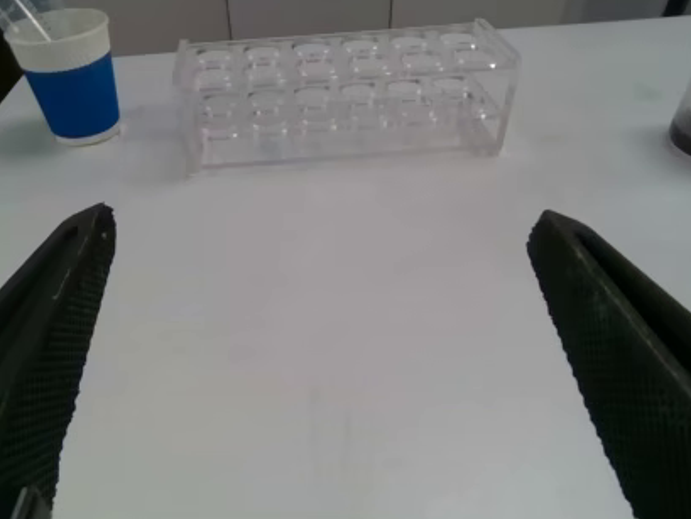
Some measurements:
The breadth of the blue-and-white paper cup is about 6.3 cm.
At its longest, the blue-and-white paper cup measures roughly 10.8 cm.
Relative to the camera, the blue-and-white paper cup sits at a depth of 40.5 cm.
